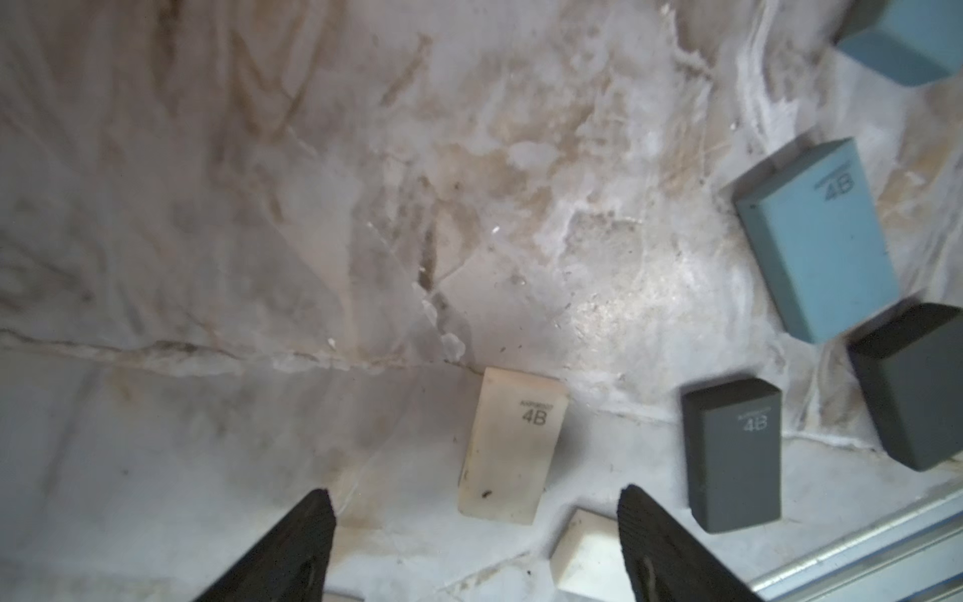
Horizontally in the image, the dark grey eraser seen at x=732, y=459 is, relative to the small white rectangular eraser seen at x=514, y=443, to the right.
Vertical direction of the blue eraser seen at x=818, y=239 from the dark grey eraser seen at x=732, y=459 in the frame: up
To come in line with the gripper, the blue eraser seen at x=818, y=239 has to travel across the image to the left.
Vertical direction of the blue eraser seen at x=818, y=239 from the small white rectangular eraser seen at x=514, y=443 in the frame: up
